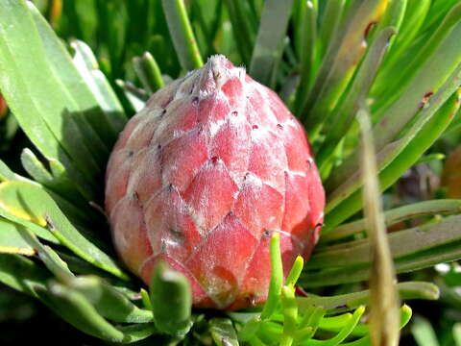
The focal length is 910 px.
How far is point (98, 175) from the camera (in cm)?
19.6
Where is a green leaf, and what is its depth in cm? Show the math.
Position in the image: (353, 97)
Edge pixels: (319, 166), (389, 28)
Apparent span = sqrt((389 - 319)**2 + (166 - 28)**2) = 155 px
Real span ~ 3.2 cm
Distance from the camera = focal length * real span / apparent span = 910 * 3.2 / 155 = 18.8 cm
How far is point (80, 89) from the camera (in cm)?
19.5
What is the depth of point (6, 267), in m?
0.161
